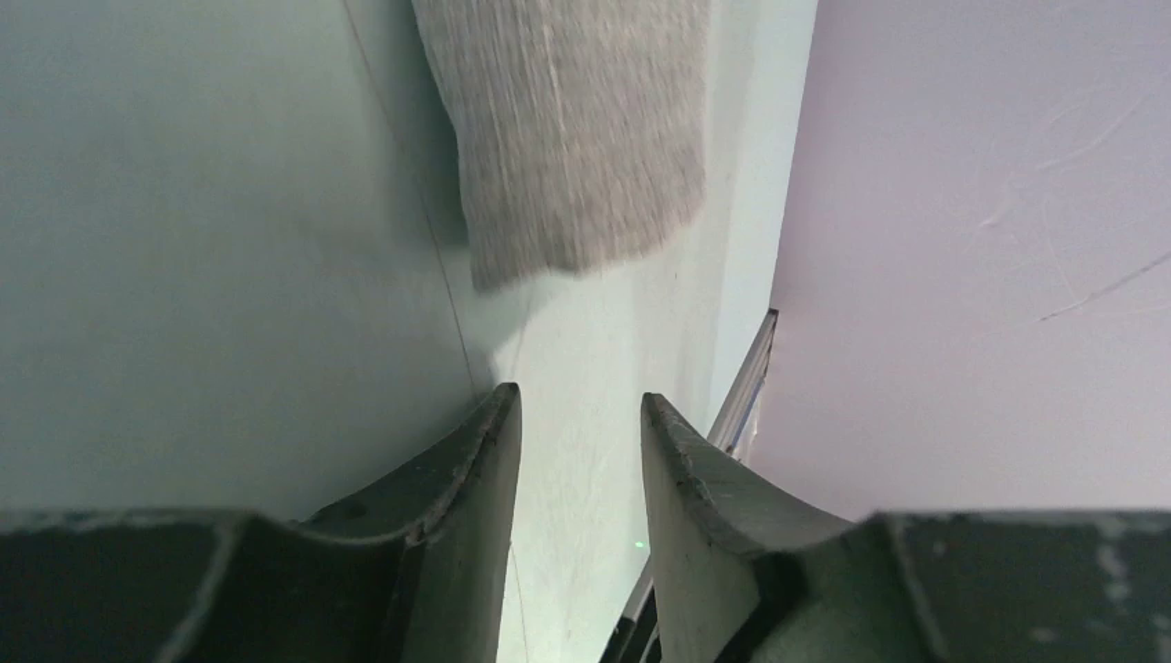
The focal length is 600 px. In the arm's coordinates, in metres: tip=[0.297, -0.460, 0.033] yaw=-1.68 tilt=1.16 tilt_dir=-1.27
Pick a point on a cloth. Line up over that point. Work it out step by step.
Cloth: at (566, 76)
Going straight down, the gripper lands at: (518, 386)
Gap right in the picture: about -0.025 m (measured parallel to the ground, though from here the point appears right of the landing spot)
Gap up in the picture: about 0.078 m
Picture right, in the arm's axes = (cos(yaw), sin(yaw)) = (cos(-1.68), sin(-1.68)) = (-0.109, -0.994)
Picture up, in the arm's axes = (-sin(yaw), cos(yaw)) = (0.994, -0.109)
Move = gap right * picture right + gap up * picture up = -0.025 * (-0.109, -0.994) + 0.078 * (0.994, -0.109) = (0.080, 0.016) m
Goal = tip + move = (0.297, -0.460) + (0.080, 0.016) = (0.377, -0.444) m
Distance to move = sqrt(0.080^2 + 0.016^2) = 0.082 m
Lined up before moving (within 0.02 m)? 0.082 >= 0.02, so no
